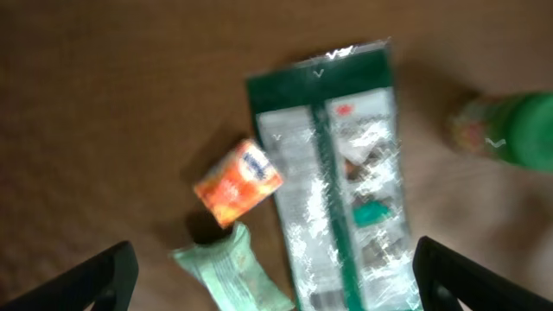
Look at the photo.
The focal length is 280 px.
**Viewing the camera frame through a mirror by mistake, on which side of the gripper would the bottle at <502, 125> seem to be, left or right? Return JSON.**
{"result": "left"}

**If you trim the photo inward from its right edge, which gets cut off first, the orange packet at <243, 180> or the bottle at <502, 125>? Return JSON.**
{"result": "the bottle"}

